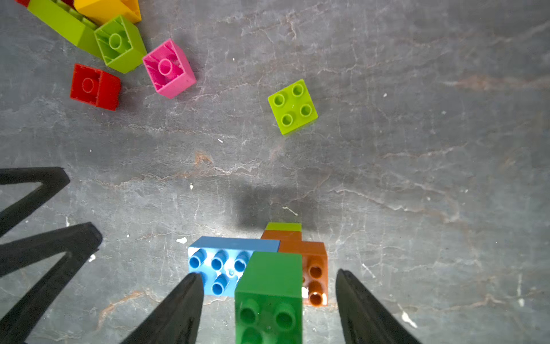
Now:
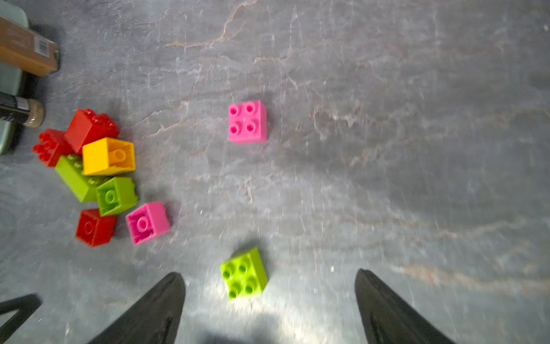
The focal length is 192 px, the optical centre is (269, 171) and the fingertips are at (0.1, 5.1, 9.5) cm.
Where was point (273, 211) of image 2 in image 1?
[321, 45]
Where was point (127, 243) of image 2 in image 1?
[138, 112]
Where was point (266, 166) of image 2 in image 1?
out of view
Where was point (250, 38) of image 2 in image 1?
out of view
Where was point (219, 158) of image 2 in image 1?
out of view
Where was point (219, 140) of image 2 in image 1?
out of view
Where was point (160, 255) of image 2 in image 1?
[184, 117]
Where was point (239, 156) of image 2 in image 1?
out of view
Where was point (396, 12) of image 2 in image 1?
out of view
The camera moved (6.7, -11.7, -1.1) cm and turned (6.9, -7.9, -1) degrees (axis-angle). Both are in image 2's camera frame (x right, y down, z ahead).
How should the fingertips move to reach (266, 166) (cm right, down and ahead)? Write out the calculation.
In image 1: out of view, so can't triangulate
Estimated depth ~ 18.7 cm
Right of the camera = (x - centre x) * depth / focal length = (266 - 269) * 18.7 / 192 = -0.3 cm
Down from the camera = (y - centre y) * depth / focal length = (166 - 171) * 18.7 / 192 = -0.5 cm
From the fingertips = (right, down, depth) - fingertips = (-0.3, -0.5, 18.7) - (0.1, 5.1, 9.5) = (-0.4, -5.6, 9.2) cm
Between the fingers? no
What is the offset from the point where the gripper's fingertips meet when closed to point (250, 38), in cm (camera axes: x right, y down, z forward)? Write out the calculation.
In image 1: out of view, so can't triangulate
Estimated depth ~ 19.9 cm
Right of the camera ~ -2.0 cm
Down from the camera ~ -12.8 cm
From the fingertips = (right, down, depth) - fingertips = (-2.0, -12.8, 19.9) - (0.1, 5.1, 9.5) = (-2.1, -17.9, 10.4) cm
Between the fingers? no
